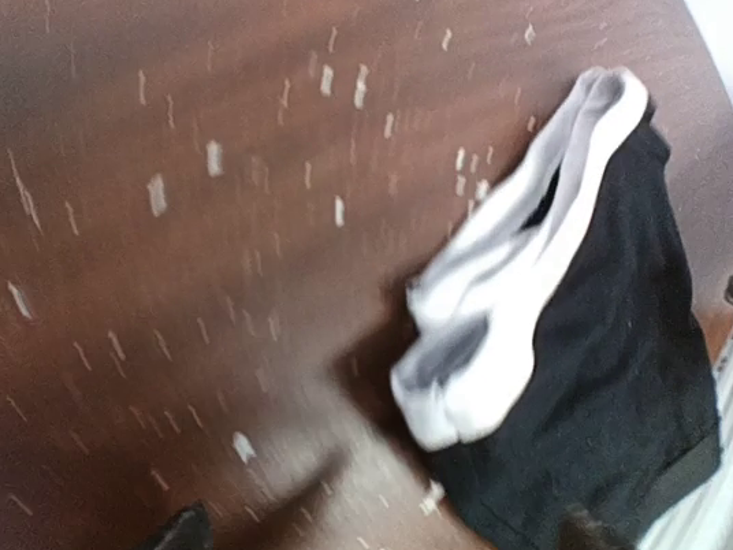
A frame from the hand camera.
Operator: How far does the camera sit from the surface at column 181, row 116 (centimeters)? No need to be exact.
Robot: 12 centimeters
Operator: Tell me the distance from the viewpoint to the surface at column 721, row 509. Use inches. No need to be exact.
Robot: 10 inches
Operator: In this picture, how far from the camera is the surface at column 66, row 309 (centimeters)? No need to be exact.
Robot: 10 centimeters
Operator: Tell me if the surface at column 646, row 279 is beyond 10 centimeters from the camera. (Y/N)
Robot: Y
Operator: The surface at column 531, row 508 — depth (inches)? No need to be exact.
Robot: 6 inches
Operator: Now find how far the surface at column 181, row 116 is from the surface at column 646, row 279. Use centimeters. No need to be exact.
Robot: 21 centimeters
